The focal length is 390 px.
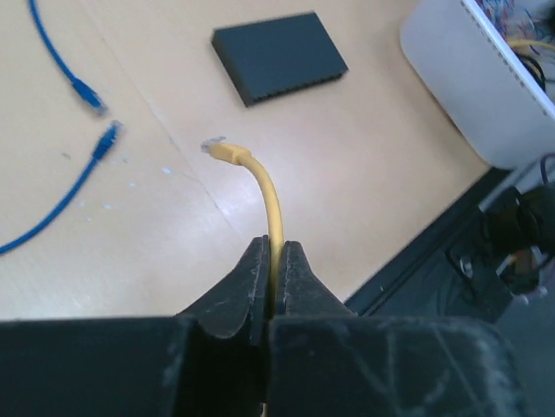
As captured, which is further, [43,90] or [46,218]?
[43,90]

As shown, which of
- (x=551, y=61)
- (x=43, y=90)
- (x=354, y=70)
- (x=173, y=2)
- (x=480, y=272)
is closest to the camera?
(x=43, y=90)

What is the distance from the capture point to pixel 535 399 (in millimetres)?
494

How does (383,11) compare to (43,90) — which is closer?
(43,90)

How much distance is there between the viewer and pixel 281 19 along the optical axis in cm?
49.9

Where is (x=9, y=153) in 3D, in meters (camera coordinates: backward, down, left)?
(-0.363, -0.051, 0.248)

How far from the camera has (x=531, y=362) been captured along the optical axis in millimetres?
510

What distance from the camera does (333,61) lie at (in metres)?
0.511

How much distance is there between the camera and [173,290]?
0.377 m

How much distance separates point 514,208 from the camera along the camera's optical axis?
0.488 meters

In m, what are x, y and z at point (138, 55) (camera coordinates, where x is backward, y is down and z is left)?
(-0.439, -0.174, 0.158)

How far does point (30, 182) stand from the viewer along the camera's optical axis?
0.362 meters

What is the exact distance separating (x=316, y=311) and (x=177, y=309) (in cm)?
32.1

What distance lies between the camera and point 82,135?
39.1cm

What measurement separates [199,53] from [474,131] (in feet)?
1.346

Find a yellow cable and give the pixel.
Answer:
(271, 208)

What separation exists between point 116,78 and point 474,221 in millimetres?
500

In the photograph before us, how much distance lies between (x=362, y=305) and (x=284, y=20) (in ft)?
1.230
